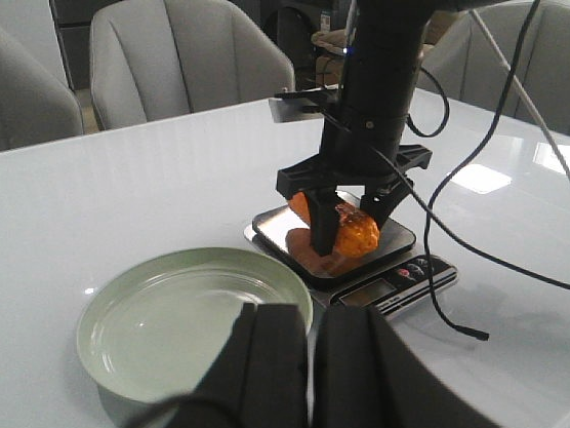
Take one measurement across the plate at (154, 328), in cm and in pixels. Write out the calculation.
Physical span ≈ 19.3 cm
Edges: (86, 369), (283, 265)
Span in pixels = √((283 − 86)² + (369 − 265)²) = 223 px
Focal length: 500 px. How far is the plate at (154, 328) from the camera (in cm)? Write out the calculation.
Distance = focal length × physical span ÷ span in pixels = 500 × 19.3 ÷ 223 = 43.3 cm
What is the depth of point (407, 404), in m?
0.073
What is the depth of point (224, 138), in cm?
85.6
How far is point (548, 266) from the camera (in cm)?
55.9
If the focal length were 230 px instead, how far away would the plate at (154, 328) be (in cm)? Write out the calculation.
Distance = focal length × physical span ÷ span in pixels = 230 × 19.3 ÷ 223 = 19.9 cm
